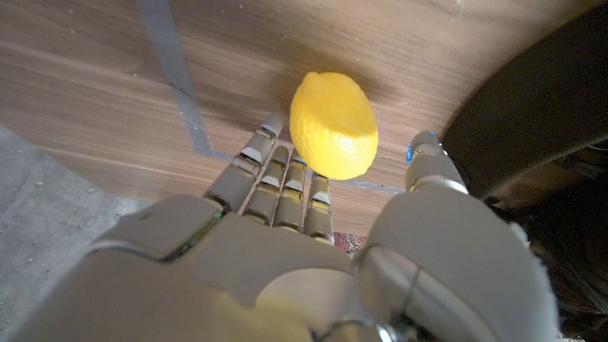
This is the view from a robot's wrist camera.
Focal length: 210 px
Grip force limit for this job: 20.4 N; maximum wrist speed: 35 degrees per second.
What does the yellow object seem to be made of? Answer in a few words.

Plastic, like a fake lemon

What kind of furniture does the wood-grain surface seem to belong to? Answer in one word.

Table

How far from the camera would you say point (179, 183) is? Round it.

Around 34 cm

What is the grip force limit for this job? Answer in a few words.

20.4 N

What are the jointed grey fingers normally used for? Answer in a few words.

Gripping and holding objects

